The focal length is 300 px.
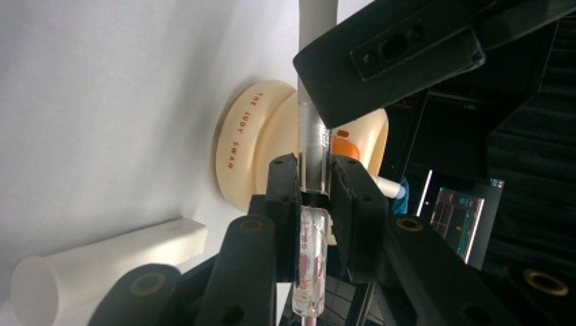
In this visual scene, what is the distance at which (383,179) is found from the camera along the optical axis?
22.8 cm

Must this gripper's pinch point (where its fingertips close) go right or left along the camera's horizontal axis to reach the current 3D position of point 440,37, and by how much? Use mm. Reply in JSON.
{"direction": "right", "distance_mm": 23}

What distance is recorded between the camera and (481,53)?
0.06 m

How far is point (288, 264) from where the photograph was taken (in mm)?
76

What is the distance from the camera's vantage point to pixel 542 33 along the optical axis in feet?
4.36

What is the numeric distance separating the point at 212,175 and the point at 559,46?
105.13 inches

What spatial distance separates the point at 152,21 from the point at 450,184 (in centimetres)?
169.6

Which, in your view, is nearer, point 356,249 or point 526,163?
point 356,249

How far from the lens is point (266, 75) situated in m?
0.23

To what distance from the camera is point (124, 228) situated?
14.9 centimetres

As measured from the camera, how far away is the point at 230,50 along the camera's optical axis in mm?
186

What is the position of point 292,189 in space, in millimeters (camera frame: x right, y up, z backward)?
(1, -7, -79)

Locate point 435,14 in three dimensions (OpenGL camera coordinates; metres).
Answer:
(0.031, 0.031, -0.061)

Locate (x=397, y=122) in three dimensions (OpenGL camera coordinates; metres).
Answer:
(0.592, 0.213, -1.586)

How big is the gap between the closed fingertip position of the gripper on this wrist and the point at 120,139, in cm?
8.9

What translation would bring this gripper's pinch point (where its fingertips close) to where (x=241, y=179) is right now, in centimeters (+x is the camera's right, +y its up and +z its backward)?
(-3.8, -0.5, -7.4)

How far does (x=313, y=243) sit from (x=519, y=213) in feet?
7.91

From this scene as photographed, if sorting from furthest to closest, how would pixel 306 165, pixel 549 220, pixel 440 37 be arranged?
1. pixel 549 220
2. pixel 306 165
3. pixel 440 37

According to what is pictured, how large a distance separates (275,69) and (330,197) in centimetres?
17.8

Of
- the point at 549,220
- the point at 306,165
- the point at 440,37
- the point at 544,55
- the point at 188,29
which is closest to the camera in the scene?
the point at 440,37

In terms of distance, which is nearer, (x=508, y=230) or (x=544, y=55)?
(x=544, y=55)

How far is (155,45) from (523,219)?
2442mm

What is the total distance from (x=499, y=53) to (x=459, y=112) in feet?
1.64

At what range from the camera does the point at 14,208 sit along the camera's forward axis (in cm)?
10.3

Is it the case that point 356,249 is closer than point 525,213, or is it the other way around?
point 356,249

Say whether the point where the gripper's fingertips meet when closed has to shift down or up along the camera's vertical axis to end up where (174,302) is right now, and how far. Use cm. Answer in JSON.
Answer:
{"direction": "down", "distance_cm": 1.8}

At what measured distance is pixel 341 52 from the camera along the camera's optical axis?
7.3 centimetres
